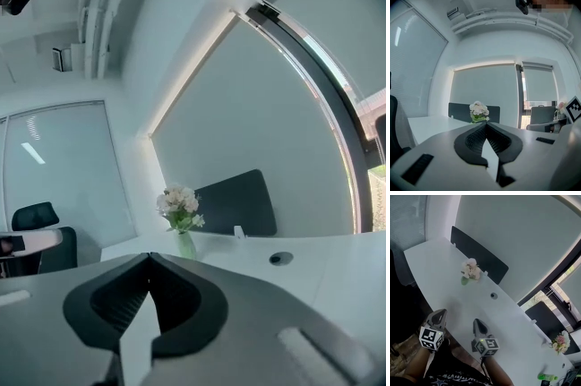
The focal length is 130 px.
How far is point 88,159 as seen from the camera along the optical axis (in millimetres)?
992

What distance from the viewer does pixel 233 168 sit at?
709 millimetres

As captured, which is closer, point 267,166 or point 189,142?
point 267,166

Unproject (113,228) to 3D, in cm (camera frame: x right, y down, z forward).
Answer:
(-68.4, 32.9, 103.2)

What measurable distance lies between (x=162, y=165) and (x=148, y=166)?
15.9 centimetres

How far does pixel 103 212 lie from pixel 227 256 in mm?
1048

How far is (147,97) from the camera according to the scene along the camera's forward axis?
3.005 ft

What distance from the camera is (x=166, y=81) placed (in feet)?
2.412

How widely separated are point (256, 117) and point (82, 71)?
2.160 m

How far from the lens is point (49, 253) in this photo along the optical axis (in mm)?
500

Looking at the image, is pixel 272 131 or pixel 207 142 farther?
pixel 207 142

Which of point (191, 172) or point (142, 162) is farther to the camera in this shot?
point (142, 162)

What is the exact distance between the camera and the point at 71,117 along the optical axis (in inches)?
36.00

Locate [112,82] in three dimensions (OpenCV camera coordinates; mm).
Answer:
(-956, -1458, 1237)

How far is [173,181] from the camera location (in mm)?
1192

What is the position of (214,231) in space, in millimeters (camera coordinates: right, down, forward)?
(112, 194, 694)

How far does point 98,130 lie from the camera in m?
1.082

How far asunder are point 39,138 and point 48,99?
21.21 inches

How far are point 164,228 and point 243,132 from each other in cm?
102.7

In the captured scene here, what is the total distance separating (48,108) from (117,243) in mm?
1615

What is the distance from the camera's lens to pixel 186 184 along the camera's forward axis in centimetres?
105.2
